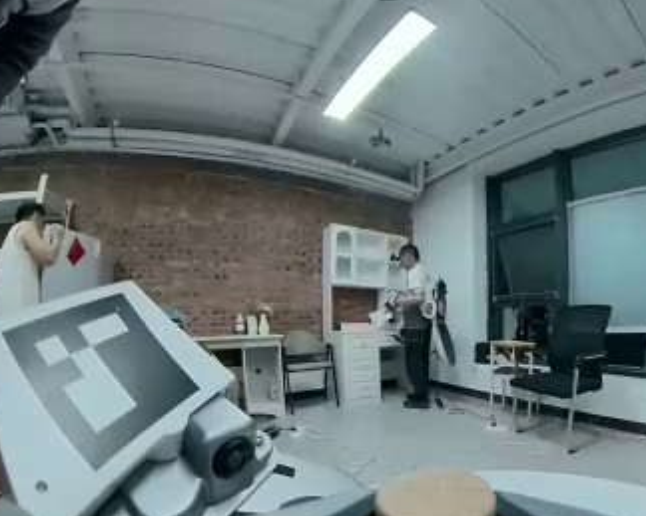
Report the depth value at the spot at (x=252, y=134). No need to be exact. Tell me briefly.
Roughly 3.5 m.
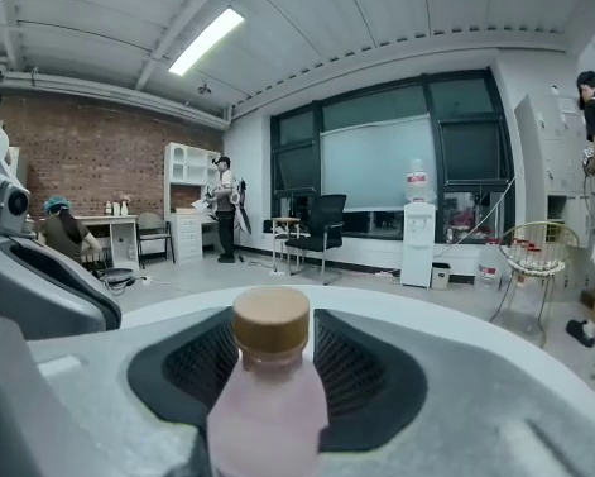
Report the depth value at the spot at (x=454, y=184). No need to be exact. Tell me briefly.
Roughly 1.9 m.
